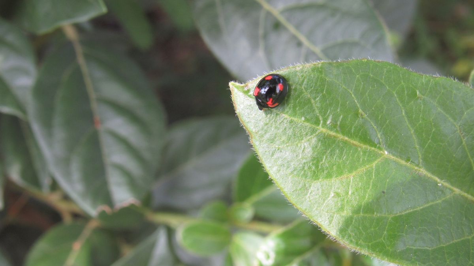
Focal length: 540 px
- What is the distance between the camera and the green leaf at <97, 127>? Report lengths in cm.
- 10.4 cm.
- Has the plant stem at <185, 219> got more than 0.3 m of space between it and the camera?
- No.
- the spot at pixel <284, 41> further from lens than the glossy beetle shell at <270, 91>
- Yes.
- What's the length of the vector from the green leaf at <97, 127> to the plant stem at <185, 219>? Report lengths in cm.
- 2.6 cm.
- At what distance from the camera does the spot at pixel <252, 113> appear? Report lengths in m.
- 0.065 m.
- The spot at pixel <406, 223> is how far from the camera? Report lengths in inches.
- 2.5 in.
